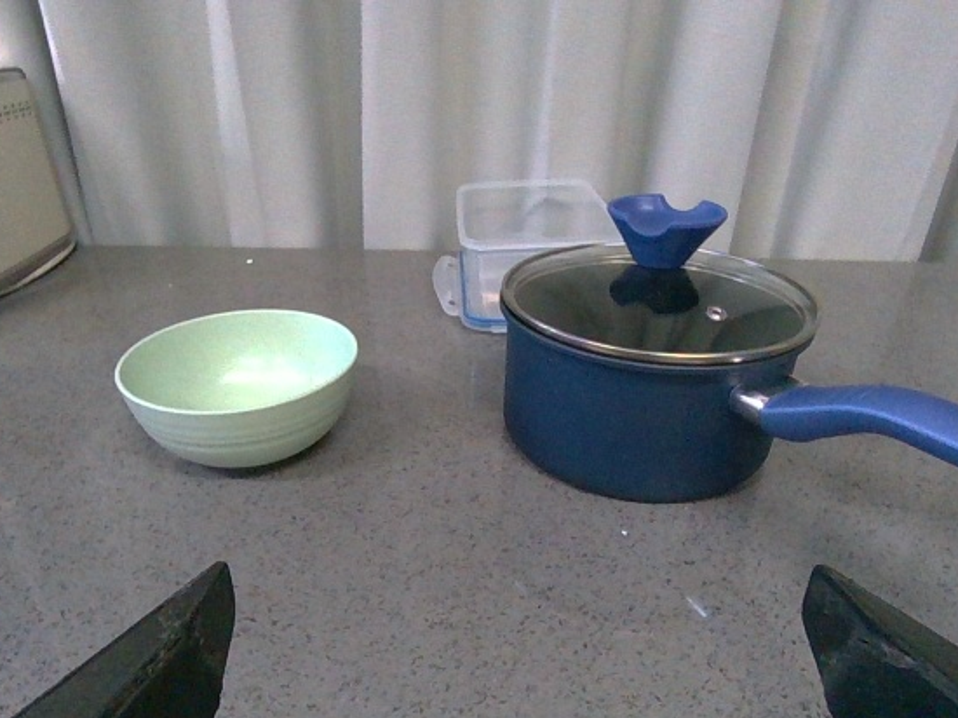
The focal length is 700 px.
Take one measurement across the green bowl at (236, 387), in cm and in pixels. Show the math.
Actual size: about 12.2 cm
Edge pixels: (117, 388), (350, 388)
Size in pixels = 350 - 117 = 233 px
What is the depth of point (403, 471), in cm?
38.9
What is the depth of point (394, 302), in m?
0.619
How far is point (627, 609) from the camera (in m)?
0.300
